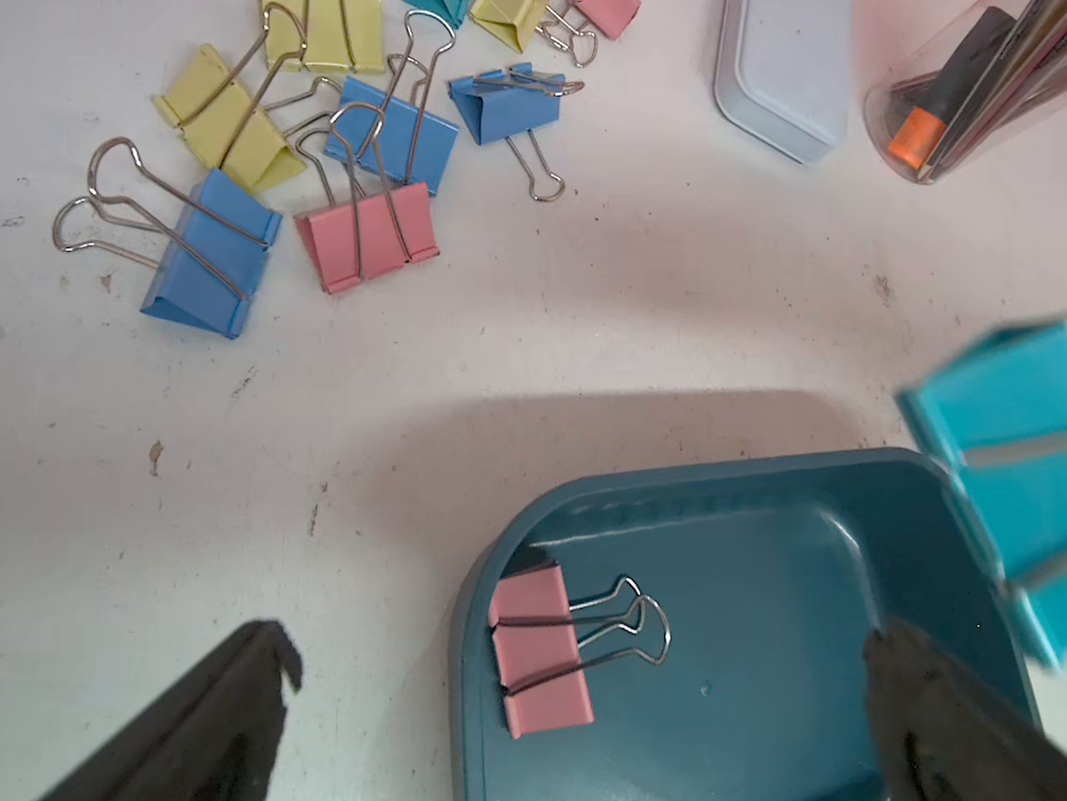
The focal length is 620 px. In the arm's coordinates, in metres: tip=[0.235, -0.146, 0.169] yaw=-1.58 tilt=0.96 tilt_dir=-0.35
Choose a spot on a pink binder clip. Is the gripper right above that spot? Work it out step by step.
Pink binder clip: pixel (369, 236)
Where the gripper would land: (387, 628)
Error right in the image: about -0.026 m
Error up in the image: about 0.140 m
Image right, in the arm's axes = (cos(yaw), sin(yaw)) = (cos(-1.58), sin(-1.58)) = (-0.009, -1.000)
Image up, in the arm's axes = (-sin(yaw), cos(yaw)) = (1.000, -0.009)
Move = error right * image right + error up * image up = -0.026 * (-0.009, -1.000) + 0.140 * (1.000, -0.009) = (0.140, 0.025) m
New position = tip + move = (0.235, -0.146) + (0.140, 0.025) = (0.375, -0.121) m
Length of the move = sqrt(0.140^2 + 0.025^2) = 0.142 m
Lined up (within 0.02 m)? 0.142 >= 0.02, so no
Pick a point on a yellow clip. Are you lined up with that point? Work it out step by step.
Yellow clip: pixel (265, 163)
Where the gripper would land: (387, 628)
Error right in the image: about -0.069 m
Error up in the image: about 0.158 m
Image right, in the arm's axes = (cos(yaw), sin(yaw)) = (cos(-1.58), sin(-1.58)) = (-0.009, -1.000)
Image up, in the arm's axes = (-sin(yaw), cos(yaw)) = (1.000, -0.009)
Move = error right * image right + error up * image up = -0.069 * (-0.009, -1.000) + 0.158 * (1.000, -0.009) = (0.159, 0.068) m
New position = tip + move = (0.235, -0.146) + (0.159, 0.068) = (0.394, -0.078) m
Length of the move = sqrt(0.159^2 + 0.068^2) = 0.173 m
Lined up (within 0.02 m)? 0.173 >= 0.02, so no
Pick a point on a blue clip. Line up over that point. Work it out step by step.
Blue clip: pixel (1039, 382)
Where the gripper would land: (387, 628)
Error right in the image: about 0.070 m
Error up in the image: about 0.040 m
Image right, in the arm's axes = (cos(yaw), sin(yaw)) = (cos(-1.58), sin(-1.58)) = (-0.009, -1.000)
Image up, in the arm's axes = (-sin(yaw), cos(yaw)) = (1.000, -0.009)
Move = error right * image right + error up * image up = 0.070 * (-0.009, -1.000) + 0.040 * (1.000, -0.009) = (0.039, -0.070) m
New position = tip + move = (0.235, -0.146) + (0.039, -0.070) = (0.274, -0.216) m
Length of the move = sqrt(0.039^2 + (-0.070)^2) = 0.080 m
Already lined up (within 0.02 m)? 0.080 >= 0.02, so no
